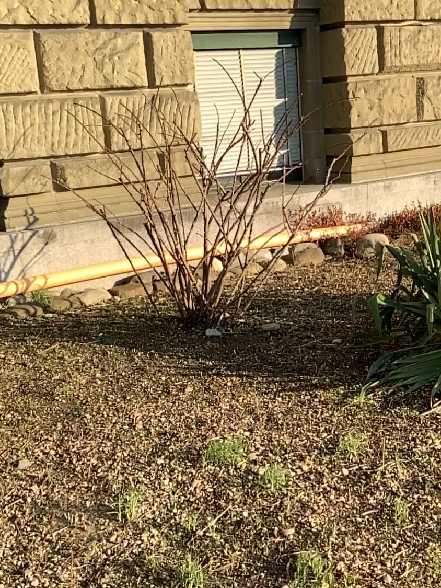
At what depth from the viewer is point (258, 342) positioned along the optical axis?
4.82 metres

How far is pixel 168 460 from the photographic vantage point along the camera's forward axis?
11.2 ft

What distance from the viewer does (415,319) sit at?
447 centimetres

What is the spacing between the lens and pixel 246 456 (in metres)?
3.42

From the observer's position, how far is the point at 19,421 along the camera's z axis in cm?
387

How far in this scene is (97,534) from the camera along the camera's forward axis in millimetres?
2893

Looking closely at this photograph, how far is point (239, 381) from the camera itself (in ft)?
13.9

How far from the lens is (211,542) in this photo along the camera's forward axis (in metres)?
2.80

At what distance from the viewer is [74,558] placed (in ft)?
9.05

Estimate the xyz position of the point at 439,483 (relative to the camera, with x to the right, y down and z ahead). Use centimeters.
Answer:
(82, 71, 310)
